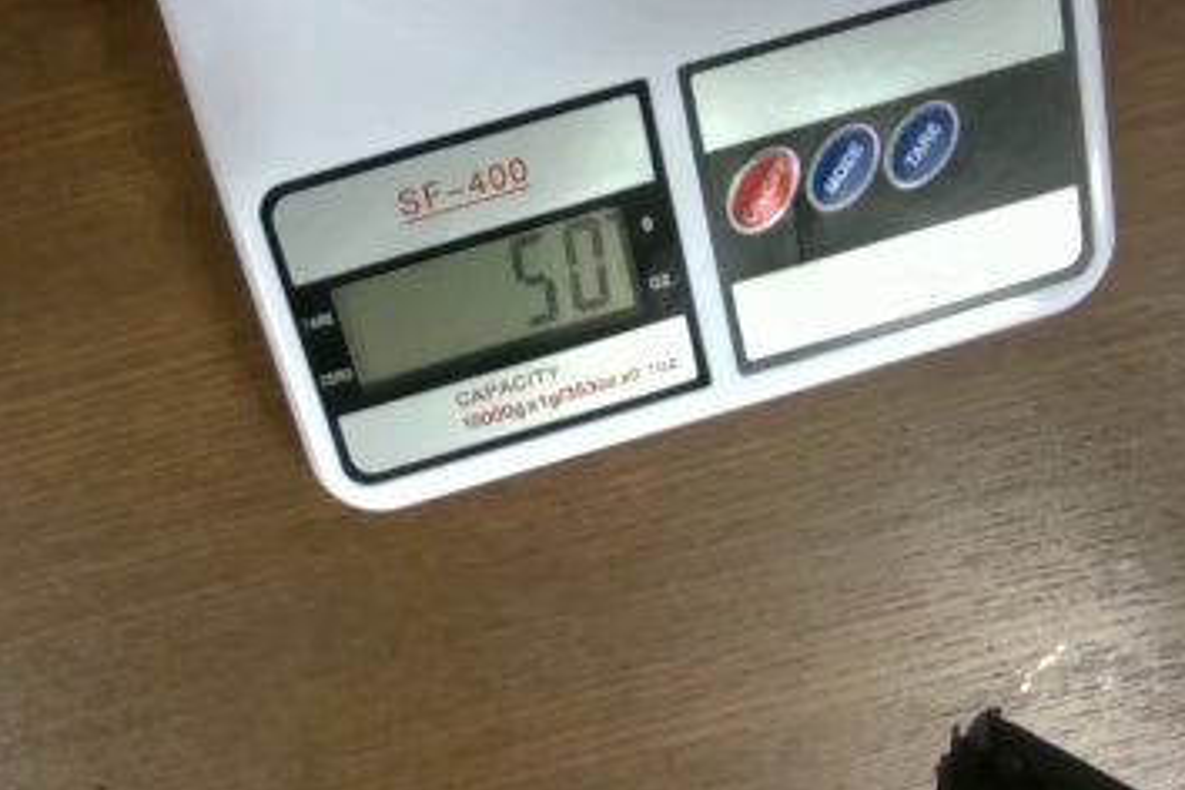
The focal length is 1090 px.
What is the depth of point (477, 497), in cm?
21.6
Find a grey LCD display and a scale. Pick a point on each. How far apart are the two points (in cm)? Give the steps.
Grey LCD display: at (510, 289), depth ≈ 19.1 cm
Scale: at (637, 48), depth ≈ 18.1 cm
Offset in the image plane ≈ 4.4 cm
Depth offset = 19.1 − 18.1 = 1.0 cm
Straight-line distance = √(offset in the image plane² + depth offset²) = √(4.4² + 1.0²) = 4.5 cm
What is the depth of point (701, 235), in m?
0.191
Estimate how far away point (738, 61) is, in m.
0.183
